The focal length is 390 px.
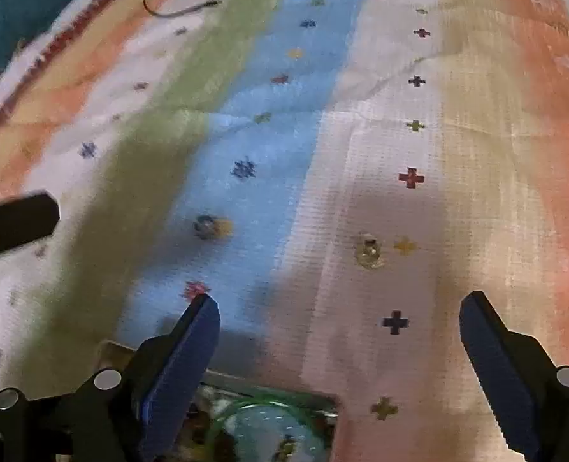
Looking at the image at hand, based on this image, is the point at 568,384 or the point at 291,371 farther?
the point at 291,371

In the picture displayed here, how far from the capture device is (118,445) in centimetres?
6.4

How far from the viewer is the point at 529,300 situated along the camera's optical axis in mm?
225

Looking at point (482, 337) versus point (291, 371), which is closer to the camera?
point (482, 337)

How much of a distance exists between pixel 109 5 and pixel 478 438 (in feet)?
2.83

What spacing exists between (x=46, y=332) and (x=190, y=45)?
38.4 cm

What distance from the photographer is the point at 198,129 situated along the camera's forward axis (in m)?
0.38

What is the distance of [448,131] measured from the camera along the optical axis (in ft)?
1.01

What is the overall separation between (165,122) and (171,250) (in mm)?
157

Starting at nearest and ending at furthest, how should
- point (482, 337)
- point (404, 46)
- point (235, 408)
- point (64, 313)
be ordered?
1. point (482, 337)
2. point (235, 408)
3. point (64, 313)
4. point (404, 46)

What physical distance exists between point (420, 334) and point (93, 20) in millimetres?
758

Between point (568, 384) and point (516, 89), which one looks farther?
point (516, 89)

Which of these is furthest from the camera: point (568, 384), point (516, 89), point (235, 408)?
point (516, 89)

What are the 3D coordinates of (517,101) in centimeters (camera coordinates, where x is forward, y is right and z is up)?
(30.9, 21.7, 12.2)

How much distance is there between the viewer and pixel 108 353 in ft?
0.69

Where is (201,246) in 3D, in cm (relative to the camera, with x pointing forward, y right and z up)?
(30.6, -6.6, -1.2)

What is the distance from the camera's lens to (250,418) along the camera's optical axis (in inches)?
8.80

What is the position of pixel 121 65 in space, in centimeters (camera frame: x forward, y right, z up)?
(48.3, -23.7, 22.3)

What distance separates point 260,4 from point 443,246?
1.423ft

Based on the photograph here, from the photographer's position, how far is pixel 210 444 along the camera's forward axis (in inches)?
8.36

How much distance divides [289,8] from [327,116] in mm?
235

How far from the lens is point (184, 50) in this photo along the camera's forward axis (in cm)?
46.5

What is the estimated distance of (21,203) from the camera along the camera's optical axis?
0.411 feet
